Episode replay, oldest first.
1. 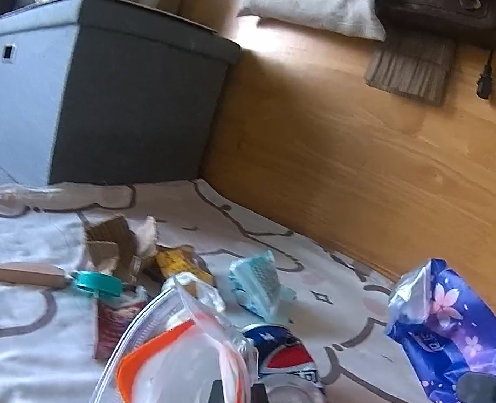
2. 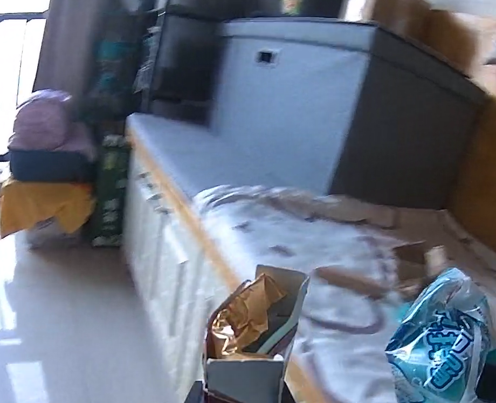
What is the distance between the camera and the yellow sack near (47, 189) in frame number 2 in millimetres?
roughly 1270 millimetres
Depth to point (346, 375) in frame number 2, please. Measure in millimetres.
roughly 315 millimetres
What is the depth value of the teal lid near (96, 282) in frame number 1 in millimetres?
roughly 367 millimetres
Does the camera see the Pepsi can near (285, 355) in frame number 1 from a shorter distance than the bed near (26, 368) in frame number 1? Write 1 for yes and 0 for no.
0
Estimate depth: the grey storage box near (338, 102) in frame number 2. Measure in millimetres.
roughly 705 millimetres
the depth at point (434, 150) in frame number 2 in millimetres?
roughly 784 millimetres
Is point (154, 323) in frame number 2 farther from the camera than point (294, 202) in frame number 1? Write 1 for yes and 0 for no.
1
